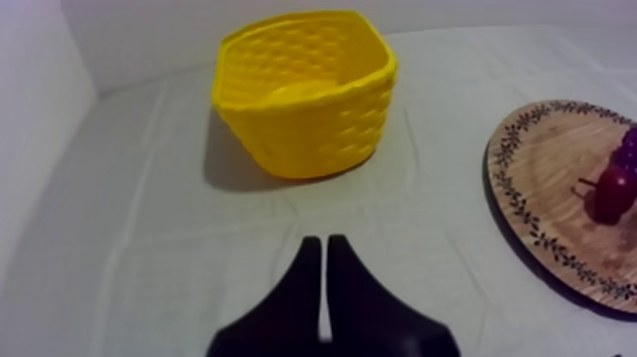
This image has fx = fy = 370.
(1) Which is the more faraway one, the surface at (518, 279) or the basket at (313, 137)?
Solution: the basket at (313, 137)
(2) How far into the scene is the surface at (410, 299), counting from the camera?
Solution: 29.1 cm
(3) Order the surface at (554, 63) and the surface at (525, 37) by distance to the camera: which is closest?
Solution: the surface at (554, 63)
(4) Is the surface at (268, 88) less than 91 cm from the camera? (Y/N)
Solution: Y
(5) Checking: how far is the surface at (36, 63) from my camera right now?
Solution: 47.2 cm
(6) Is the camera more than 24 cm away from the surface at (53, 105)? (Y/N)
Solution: Y
